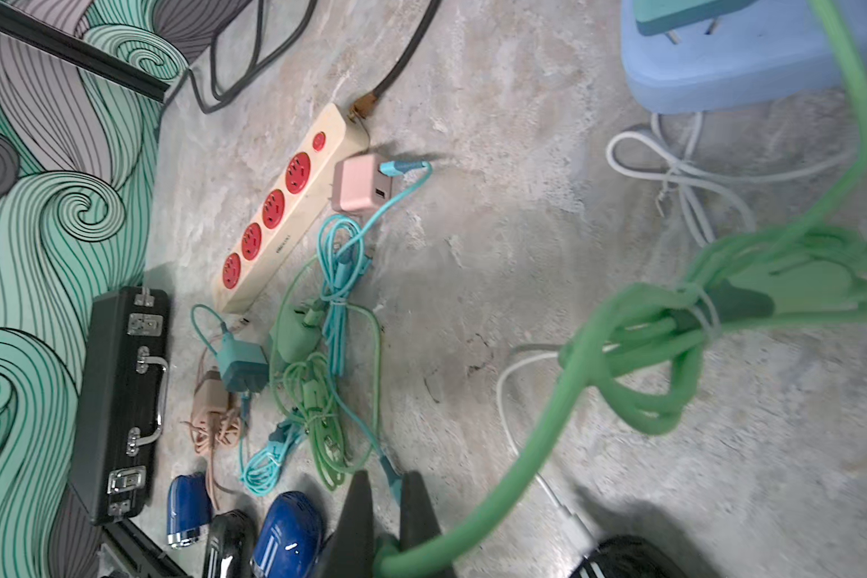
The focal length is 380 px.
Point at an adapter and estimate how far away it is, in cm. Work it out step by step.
Pixel: (361, 184)
Endpoints: (333, 184), (392, 184)
Size in pixels = 392 − 333 = 59 px
Actual size ≈ 5.0 cm
Depth = focal length × actual size ÷ size in pixels = 380 × 5.0 ÷ 59 = 32.2 cm
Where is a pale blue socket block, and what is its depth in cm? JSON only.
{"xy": [738, 61], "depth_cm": 15.7}
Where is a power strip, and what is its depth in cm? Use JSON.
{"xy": [289, 202], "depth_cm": 35.9}
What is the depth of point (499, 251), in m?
0.246
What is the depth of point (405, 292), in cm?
29.1
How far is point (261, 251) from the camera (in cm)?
38.0
